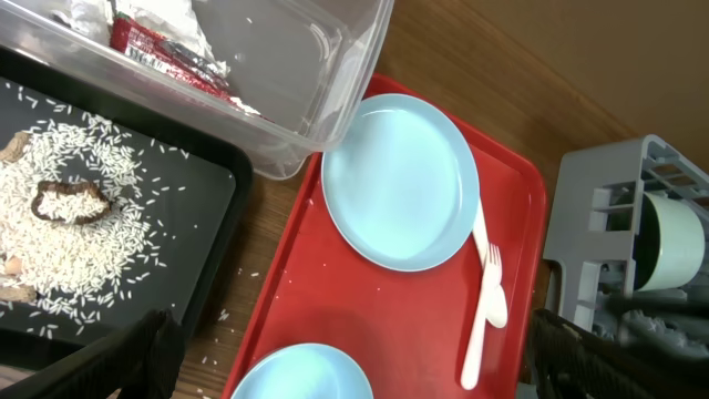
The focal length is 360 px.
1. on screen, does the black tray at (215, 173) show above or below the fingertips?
In the frame, the black tray at (215, 173) is above the fingertips.
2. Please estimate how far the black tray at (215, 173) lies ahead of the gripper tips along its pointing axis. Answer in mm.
About 223 mm.
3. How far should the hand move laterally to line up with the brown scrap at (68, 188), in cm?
Best guess: 20 cm to the left.
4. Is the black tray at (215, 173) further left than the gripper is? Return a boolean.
True
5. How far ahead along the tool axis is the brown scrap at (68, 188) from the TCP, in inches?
Approx. 6 in.
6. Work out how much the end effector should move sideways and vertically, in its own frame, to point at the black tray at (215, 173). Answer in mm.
It's 123 mm to the left and 45 mm down.
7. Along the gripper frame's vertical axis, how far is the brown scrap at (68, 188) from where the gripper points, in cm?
It's 3 cm down in the gripper's frame.
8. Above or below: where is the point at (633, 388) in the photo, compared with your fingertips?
In the photo, the point at (633, 388) is below the fingertips.
